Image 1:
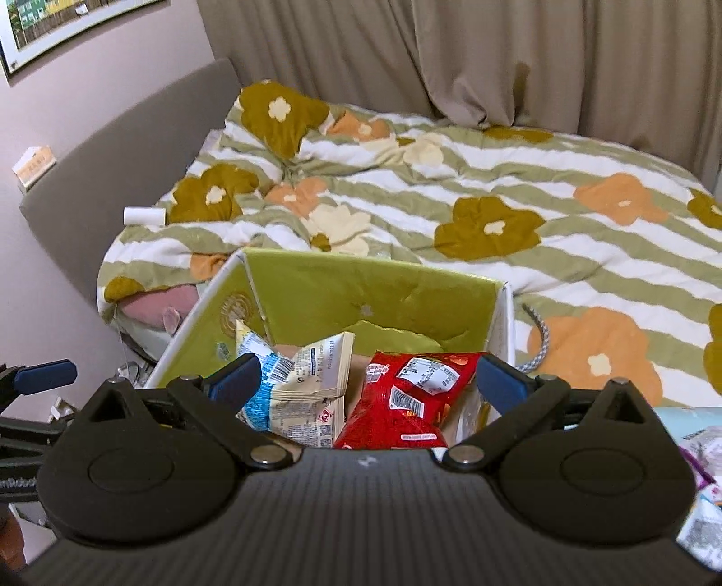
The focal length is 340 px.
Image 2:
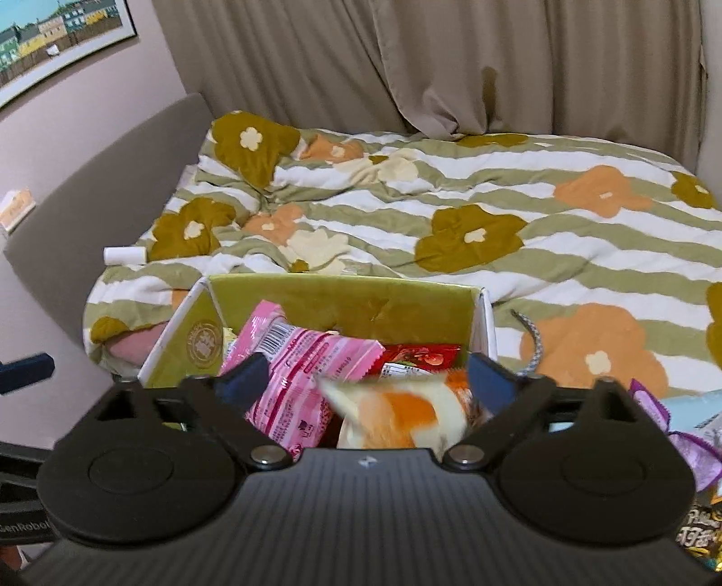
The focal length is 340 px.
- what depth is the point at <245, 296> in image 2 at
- 289 mm.
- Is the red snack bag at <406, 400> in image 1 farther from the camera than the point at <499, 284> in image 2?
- No.
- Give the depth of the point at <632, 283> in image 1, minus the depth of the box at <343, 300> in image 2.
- 272 mm.
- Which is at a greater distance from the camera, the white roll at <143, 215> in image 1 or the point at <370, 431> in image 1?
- The white roll at <143, 215> in image 1.
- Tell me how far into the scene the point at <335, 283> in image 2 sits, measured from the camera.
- 262 mm.
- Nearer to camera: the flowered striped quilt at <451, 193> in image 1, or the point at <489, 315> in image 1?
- The point at <489, 315> in image 1.
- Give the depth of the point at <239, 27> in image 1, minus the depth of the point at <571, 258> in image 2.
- 490 mm.
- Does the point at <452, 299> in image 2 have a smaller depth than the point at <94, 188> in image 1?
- Yes.
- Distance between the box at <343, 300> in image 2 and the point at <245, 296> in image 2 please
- 93 mm.
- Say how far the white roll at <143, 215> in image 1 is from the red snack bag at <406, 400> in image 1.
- 894 mm.
